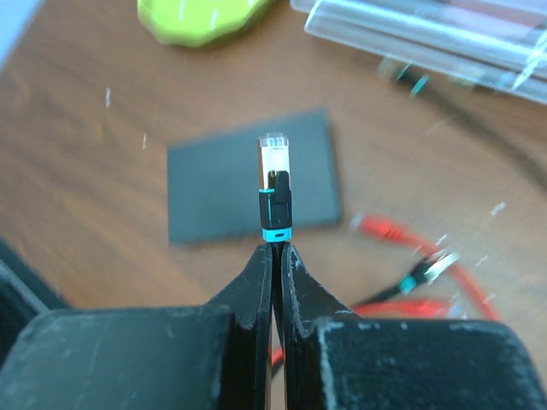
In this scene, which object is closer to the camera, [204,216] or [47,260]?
[204,216]

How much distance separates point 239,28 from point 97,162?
221mm

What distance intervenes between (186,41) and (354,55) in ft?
0.624

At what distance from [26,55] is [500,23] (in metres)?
0.570

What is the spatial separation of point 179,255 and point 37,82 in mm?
337

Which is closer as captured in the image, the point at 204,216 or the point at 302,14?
the point at 204,216

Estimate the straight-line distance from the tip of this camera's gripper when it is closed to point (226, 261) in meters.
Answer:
0.176

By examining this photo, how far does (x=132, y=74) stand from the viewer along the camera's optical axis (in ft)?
1.306

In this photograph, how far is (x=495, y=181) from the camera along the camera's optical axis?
26.1 cm

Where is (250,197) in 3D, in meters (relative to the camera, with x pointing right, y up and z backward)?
(-0.026, 0.011, -0.294)

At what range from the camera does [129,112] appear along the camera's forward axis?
388 millimetres

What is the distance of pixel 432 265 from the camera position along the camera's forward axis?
0.861 ft

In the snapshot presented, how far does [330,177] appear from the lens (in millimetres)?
276

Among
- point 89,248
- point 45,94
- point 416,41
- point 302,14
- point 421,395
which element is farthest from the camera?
point 45,94

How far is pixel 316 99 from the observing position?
32.0 cm

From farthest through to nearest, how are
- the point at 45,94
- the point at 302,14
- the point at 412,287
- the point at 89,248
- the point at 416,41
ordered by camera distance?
1. the point at 45,94
2. the point at 89,248
3. the point at 302,14
4. the point at 416,41
5. the point at 412,287

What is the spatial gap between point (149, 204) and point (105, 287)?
0.099 metres

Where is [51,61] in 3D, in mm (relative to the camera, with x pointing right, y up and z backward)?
(-308, 200, -447)

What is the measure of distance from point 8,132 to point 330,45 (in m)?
0.436

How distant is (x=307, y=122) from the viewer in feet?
0.958

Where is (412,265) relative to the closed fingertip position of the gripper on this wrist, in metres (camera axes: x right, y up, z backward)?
(0.107, -0.026, -0.118)

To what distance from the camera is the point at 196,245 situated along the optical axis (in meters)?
0.329

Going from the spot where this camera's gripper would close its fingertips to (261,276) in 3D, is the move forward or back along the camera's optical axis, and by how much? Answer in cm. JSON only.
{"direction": "back", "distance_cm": 4.7}

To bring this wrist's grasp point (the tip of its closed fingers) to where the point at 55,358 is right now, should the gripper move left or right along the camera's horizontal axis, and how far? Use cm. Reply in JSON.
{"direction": "left", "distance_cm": 2.0}

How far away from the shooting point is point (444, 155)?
10.87 inches

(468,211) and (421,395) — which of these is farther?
(468,211)

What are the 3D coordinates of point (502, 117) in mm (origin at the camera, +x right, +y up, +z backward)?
(179, 75, -268)
